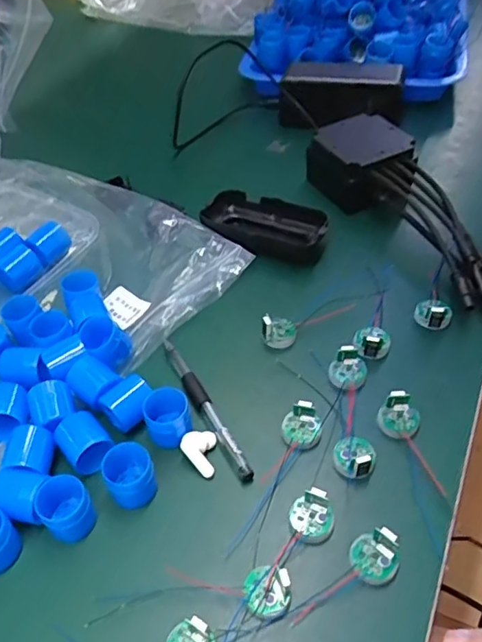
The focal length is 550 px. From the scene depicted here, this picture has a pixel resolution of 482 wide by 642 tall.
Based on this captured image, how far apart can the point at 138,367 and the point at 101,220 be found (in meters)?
0.187

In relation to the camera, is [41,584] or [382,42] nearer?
[41,584]

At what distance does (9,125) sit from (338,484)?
0.601m

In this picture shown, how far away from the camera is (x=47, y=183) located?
0.569m

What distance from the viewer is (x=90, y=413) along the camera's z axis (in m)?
0.357

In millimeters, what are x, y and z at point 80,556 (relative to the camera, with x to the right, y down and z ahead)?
(-95, 140, 314)

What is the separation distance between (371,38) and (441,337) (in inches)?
16.13

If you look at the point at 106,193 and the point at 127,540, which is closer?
the point at 127,540

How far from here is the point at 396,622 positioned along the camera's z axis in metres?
0.278

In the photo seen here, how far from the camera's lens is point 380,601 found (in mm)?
285

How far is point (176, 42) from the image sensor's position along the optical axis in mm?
874

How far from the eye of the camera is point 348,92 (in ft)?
2.043

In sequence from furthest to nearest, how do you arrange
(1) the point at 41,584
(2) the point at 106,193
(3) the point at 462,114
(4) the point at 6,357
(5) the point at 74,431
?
(3) the point at 462,114
(2) the point at 106,193
(4) the point at 6,357
(5) the point at 74,431
(1) the point at 41,584

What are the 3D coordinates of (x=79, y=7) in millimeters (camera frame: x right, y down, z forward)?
(-271, -524, 949)

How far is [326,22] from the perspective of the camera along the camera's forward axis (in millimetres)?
682

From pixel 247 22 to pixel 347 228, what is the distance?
1.526 feet

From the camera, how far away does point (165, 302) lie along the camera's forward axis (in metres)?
0.445

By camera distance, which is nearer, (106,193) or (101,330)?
(101,330)

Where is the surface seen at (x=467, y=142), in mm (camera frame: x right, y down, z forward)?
(246, -194, 629)

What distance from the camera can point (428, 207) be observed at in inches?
18.67

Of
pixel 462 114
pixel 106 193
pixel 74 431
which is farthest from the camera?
pixel 462 114

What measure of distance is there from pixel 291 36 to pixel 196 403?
50.4 cm

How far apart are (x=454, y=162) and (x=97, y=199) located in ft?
1.198
